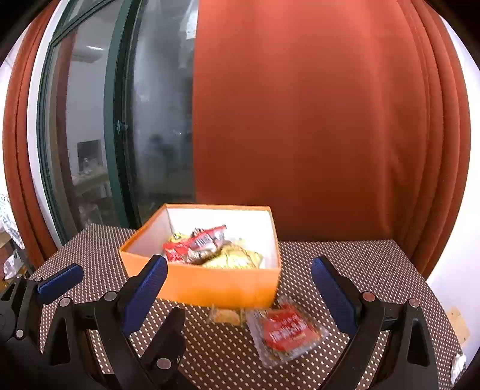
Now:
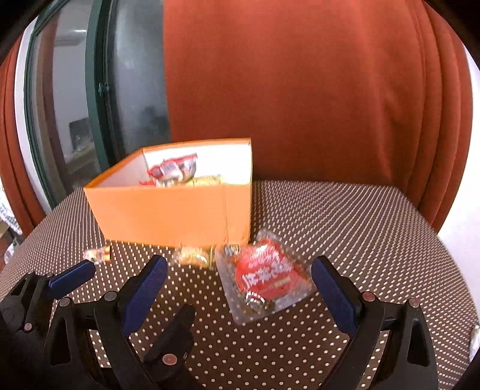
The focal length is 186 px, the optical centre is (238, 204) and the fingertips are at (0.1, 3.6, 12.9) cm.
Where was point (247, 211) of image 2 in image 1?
[275, 286]
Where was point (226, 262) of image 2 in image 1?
[256, 323]
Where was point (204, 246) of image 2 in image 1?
[235, 308]
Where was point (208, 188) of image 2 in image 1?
[244, 272]
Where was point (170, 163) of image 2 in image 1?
[204, 236]
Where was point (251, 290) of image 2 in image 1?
[276, 343]
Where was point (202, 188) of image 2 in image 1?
[239, 271]
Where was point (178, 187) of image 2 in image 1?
[216, 266]
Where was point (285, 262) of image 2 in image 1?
[302, 322]
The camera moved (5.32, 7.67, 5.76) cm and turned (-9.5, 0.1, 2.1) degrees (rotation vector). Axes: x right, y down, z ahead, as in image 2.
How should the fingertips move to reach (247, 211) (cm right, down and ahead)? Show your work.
Match in image 1: (275, 286)
Lens distortion: too large to triangulate
Depth by eye ≈ 25.0 cm
Right of the camera = (x − centre x) × depth / focal length = (247 − 238) × 25.0 / 186 = 1.2 cm
Down from the camera = (y − centre y) × depth / focal length = (211 − 204) × 25.0 / 186 = 0.9 cm
From the fingertips = (right, down, depth) − fingertips = (1.2, 0.9, 25.0) − (0.1, 3.6, 12.9) = (1.1, -2.7, 12.1) cm
Would the fingertips close on that exact spot? no
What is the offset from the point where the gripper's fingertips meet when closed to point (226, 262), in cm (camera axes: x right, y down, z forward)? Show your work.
Match in image 1: (256, 323)
Lens distortion: too large to triangulate
Depth by eye ≈ 24.5 cm
Right of the camera ≈ -1.6 cm
Down from the camera ≈ 7.8 cm
From the fingertips = (right, down, depth) − fingertips = (-1.6, 7.8, 24.5) − (0.1, 3.6, 12.9) = (-1.7, 4.2, 11.6) cm
Would the fingertips close on that exact spot? no
